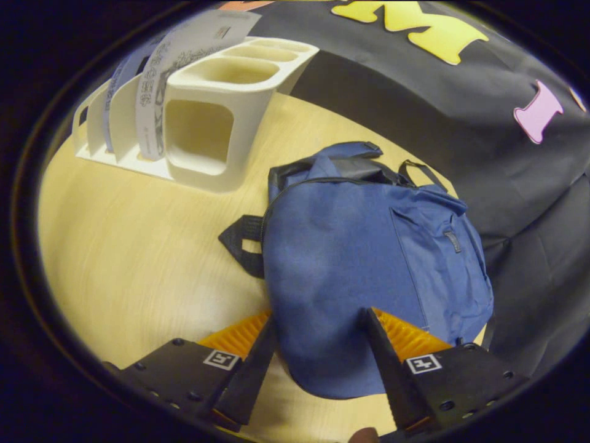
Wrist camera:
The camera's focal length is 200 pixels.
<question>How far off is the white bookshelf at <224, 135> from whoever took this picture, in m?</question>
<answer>0.185 m</answer>
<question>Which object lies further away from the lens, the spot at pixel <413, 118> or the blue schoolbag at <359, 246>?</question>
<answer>the spot at pixel <413, 118></answer>
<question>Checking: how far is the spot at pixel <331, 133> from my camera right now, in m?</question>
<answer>0.413 m</answer>
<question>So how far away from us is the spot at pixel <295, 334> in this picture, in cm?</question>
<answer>13.2 cm</answer>
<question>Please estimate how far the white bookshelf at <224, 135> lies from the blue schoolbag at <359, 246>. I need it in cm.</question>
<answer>18.6 cm</answer>
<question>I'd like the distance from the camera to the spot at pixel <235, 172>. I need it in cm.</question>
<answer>22.6 cm</answer>
